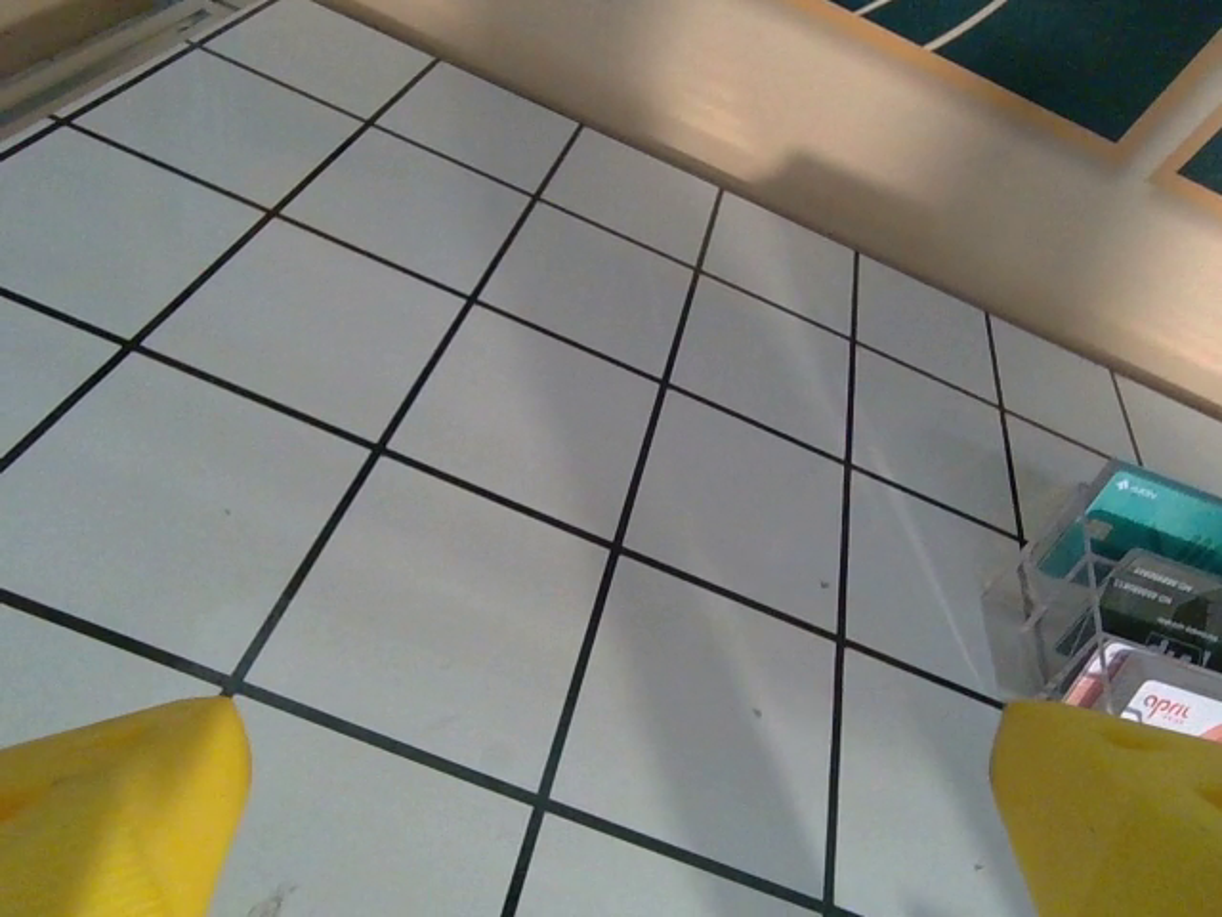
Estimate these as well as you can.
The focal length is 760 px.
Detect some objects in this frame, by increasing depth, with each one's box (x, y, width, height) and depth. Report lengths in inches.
1. clear plastic container: [983, 481, 239, 260], 12.0 in
2. teal box: [1039, 460, 183, 121], 12.1 in

